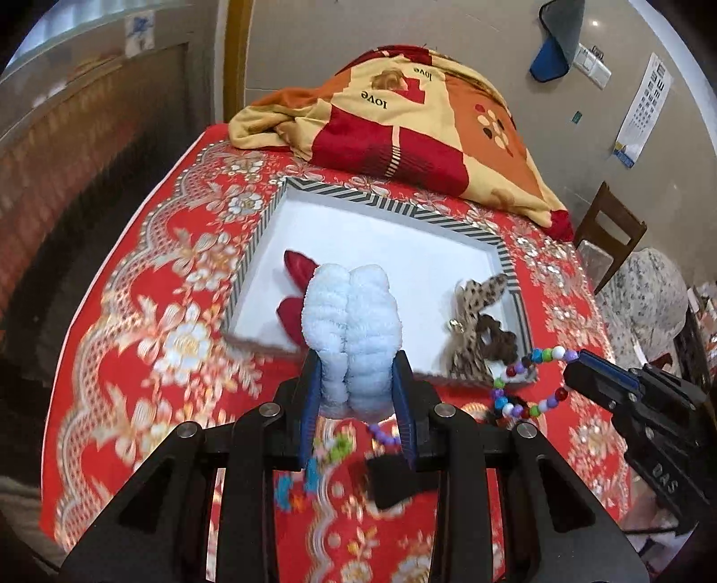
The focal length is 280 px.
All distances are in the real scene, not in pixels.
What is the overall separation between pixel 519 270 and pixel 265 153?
18.66 inches

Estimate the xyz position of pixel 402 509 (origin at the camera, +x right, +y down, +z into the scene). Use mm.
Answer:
(42, 191, 188)

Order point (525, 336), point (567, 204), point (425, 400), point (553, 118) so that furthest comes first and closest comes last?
point (567, 204) → point (553, 118) → point (525, 336) → point (425, 400)

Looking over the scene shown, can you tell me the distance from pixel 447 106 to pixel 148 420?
0.727 metres

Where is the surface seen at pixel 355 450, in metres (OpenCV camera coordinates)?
(0.001, 0.135, 0.212)

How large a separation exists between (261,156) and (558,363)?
22.51 inches

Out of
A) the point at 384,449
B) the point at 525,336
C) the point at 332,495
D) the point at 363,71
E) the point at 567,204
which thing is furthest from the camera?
the point at 567,204

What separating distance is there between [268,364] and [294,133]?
37.0cm

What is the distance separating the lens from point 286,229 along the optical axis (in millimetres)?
325

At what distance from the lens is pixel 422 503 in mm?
194

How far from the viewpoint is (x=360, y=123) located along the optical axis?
0.429m

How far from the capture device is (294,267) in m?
0.265

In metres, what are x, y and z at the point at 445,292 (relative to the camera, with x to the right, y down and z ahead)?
(0.112, -0.003, 0.329)

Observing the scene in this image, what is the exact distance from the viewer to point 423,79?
1.681 ft

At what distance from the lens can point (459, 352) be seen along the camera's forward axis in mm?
268

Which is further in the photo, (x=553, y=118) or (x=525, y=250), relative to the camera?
(x=553, y=118)

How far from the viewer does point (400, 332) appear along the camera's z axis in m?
0.125

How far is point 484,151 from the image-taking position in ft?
1.535

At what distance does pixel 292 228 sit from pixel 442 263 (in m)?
0.201

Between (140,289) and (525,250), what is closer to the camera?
(140,289)

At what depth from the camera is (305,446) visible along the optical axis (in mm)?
73

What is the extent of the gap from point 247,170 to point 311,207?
0.137m

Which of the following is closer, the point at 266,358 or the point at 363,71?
the point at 266,358
